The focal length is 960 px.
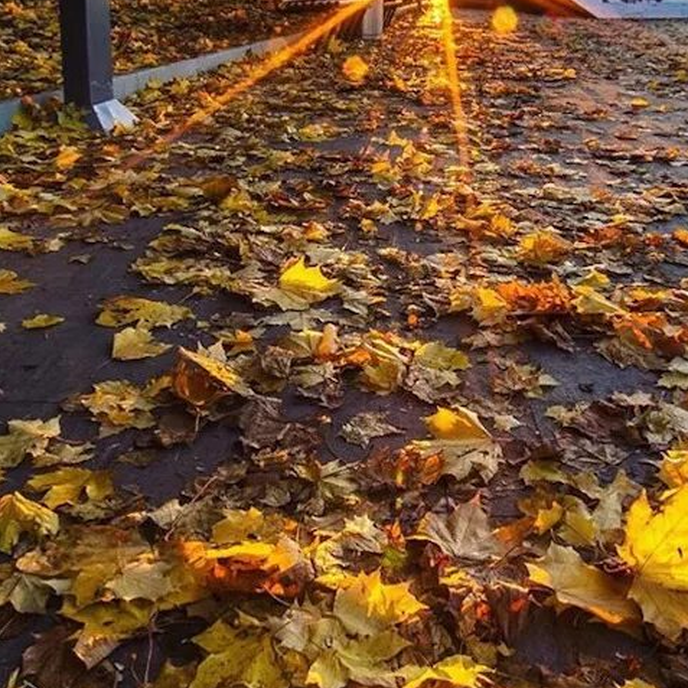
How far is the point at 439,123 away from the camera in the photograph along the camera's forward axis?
21.7ft

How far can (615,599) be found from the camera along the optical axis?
5.15ft

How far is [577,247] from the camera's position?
3542 millimetres

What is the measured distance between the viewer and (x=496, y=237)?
3.73 meters

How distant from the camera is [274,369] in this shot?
2.44 m

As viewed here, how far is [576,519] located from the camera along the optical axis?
1.76m

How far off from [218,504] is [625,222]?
8.41 feet

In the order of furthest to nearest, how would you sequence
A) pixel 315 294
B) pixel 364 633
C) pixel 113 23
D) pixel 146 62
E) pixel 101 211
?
1. pixel 113 23
2. pixel 146 62
3. pixel 101 211
4. pixel 315 294
5. pixel 364 633

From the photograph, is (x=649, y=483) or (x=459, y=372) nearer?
(x=649, y=483)

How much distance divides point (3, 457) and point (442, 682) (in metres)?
1.12

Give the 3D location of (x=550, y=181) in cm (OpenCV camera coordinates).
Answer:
(106, -84, 483)

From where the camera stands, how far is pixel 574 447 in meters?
2.07

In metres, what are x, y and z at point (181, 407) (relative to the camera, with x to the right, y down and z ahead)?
(-0.37, 0.14, 2.28)

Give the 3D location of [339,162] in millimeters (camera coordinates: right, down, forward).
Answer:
(-20, -990, 5185)

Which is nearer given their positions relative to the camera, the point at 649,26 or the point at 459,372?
the point at 459,372

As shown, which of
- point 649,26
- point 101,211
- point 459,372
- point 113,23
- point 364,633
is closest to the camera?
point 364,633

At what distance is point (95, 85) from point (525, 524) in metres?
4.86

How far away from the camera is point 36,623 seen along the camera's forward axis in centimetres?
159

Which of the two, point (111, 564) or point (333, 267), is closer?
point (111, 564)

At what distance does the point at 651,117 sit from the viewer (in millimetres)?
7052

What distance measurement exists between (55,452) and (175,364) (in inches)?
18.5

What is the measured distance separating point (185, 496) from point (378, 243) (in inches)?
76.3

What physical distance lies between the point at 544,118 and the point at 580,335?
4501mm
